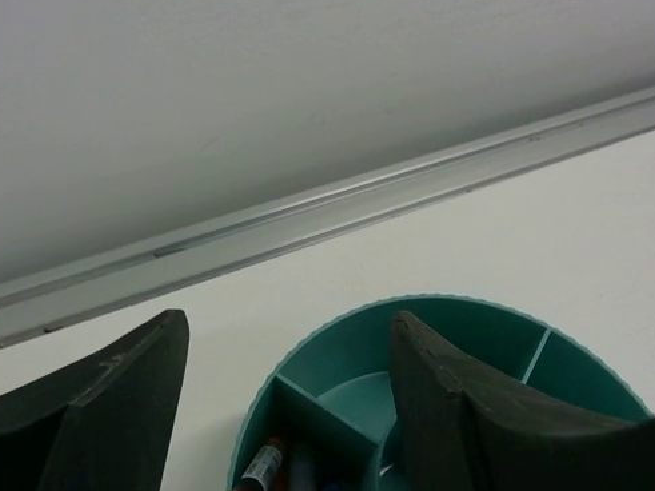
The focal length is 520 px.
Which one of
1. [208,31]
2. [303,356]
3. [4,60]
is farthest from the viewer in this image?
[208,31]

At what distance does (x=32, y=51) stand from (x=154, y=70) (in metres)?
0.059

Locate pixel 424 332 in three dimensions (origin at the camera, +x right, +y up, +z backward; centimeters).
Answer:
(2.3, -2.1, -12.3)

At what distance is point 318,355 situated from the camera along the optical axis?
0.194 meters

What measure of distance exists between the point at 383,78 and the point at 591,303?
0.194m

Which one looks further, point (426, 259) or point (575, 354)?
point (426, 259)

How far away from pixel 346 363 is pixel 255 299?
0.349 ft

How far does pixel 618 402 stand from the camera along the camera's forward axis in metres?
0.183

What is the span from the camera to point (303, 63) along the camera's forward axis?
0.320 metres

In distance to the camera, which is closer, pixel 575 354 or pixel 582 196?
pixel 575 354

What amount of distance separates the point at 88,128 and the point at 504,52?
11.48 inches

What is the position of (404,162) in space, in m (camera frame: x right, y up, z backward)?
(0.058, 0.063, -0.401)

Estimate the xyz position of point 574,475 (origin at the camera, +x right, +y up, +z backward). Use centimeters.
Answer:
(2.4, -2.2, -5.0)

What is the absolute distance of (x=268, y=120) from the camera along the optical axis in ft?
1.117

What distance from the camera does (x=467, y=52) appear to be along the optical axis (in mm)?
374

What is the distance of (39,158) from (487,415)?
0.291m

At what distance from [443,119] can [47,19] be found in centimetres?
28.2

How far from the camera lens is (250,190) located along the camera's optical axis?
1.241ft

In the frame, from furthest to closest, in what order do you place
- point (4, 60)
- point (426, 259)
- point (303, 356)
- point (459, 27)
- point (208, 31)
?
point (459, 27), point (426, 259), point (208, 31), point (4, 60), point (303, 356)

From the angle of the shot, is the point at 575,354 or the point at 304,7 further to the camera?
the point at 304,7

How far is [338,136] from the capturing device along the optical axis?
38.0cm

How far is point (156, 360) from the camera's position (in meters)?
0.122

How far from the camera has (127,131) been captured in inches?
11.82
